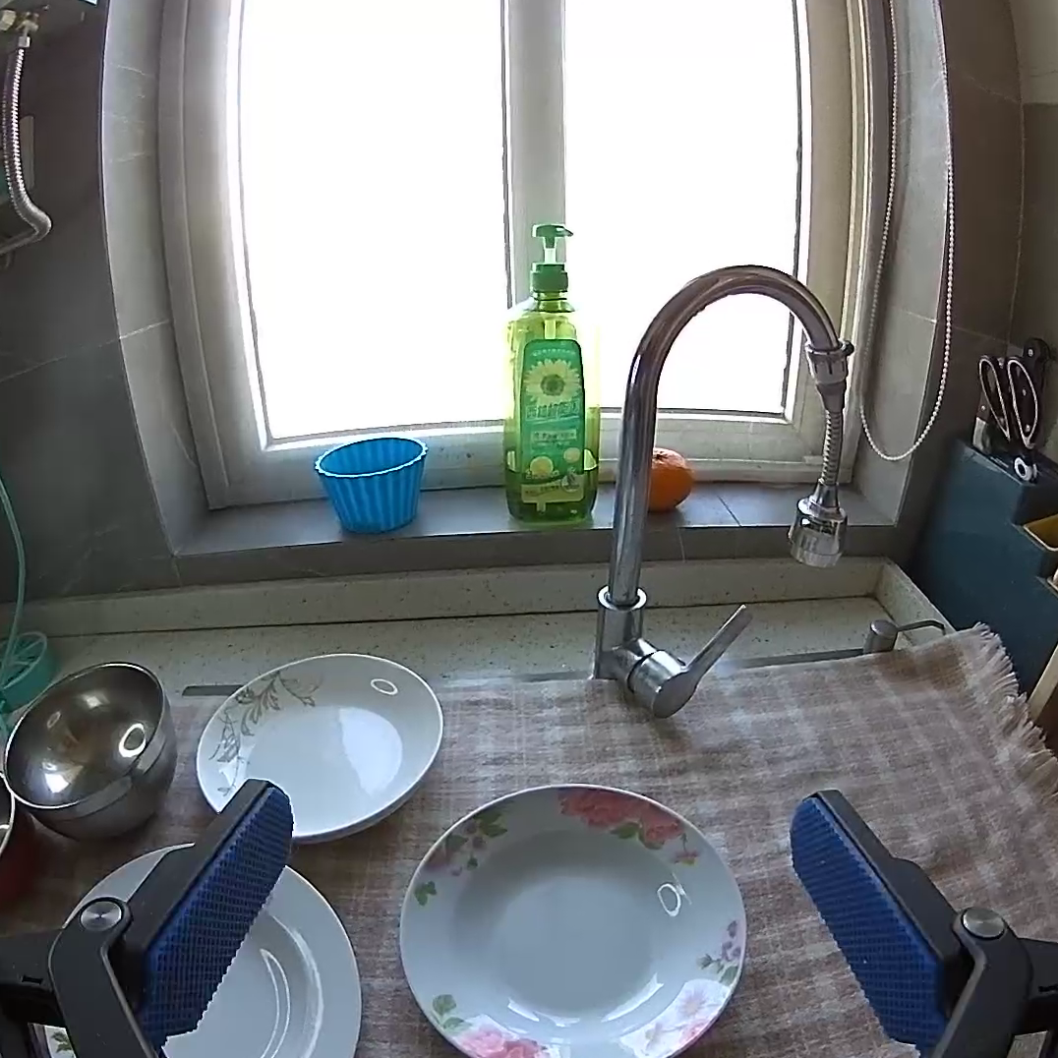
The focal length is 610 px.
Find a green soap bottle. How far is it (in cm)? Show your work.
Pixel: (554, 374)
Edge pixels: (509, 372), (597, 372)
Apparent size = 597 - 509 = 88 px
Physical size: about 7.9 cm
Depth = focal length * physical size / apparent size = 610 * 7.9 / 88 = 54.8 cm
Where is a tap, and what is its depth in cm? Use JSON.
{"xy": [652, 675], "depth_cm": 43.1}
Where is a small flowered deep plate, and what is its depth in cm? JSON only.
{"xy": [570, 929], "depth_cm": 31.2}
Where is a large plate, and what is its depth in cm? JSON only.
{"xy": [346, 734], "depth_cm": 43.7}
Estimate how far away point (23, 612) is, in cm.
56.5
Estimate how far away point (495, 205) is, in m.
0.53
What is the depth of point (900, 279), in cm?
50.8
